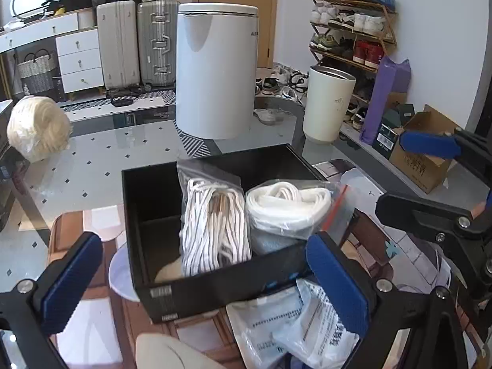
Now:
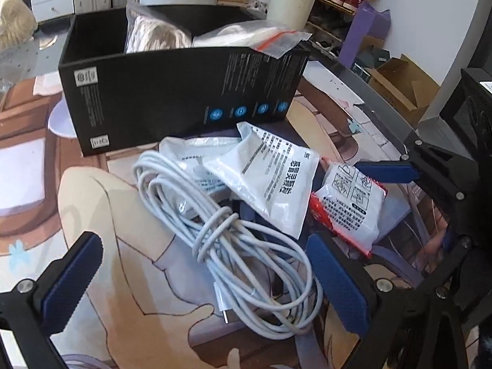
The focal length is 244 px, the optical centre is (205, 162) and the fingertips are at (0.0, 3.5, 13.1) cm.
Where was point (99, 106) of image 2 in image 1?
[172, 301]
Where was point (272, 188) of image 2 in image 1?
[324, 344]
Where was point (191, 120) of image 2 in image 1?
[251, 292]
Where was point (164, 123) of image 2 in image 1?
[228, 298]
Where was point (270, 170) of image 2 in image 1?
[323, 327]
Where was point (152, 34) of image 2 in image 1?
[208, 210]
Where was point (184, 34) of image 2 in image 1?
[237, 192]
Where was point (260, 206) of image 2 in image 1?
[314, 361]
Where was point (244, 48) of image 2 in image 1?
[304, 239]
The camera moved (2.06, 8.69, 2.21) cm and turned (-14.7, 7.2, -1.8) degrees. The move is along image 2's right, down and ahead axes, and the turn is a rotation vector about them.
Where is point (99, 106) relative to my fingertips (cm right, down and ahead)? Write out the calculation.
In image 1: (172, 301)
Lens distortion: too large to triangulate
Depth by eye ≈ 13.5 cm
Right of the camera ≈ -6.4 cm
Down from the camera ≈ -3.4 cm
From the fingertips = (right, down, depth) − fingertips = (-6.4, -3.4, 13.5) − (0.0, 3.5, 13.1) = (-6.4, -6.9, 0.4) cm
Is that point where the fingertips would close? no
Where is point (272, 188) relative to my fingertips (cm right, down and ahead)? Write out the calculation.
In image 1: (324, 344)
Lens distortion: too large to triangulate
Depth by eye ≈ 13.6 cm
Right of the camera = (x − centre x) × depth / focal length = (272 − 205) × 13.6 / 244 = 3.7 cm
Down from the camera = (y − centre y) × depth / focal length = (188 − 162) × 13.6 / 244 = 1.4 cm
From the fingertips = (right, down, depth) − fingertips = (3.7, 1.4, 13.6) − (0.0, 3.5, 13.1) = (3.7, -2.1, 0.5) cm
Is that point where the fingertips would close? maybe
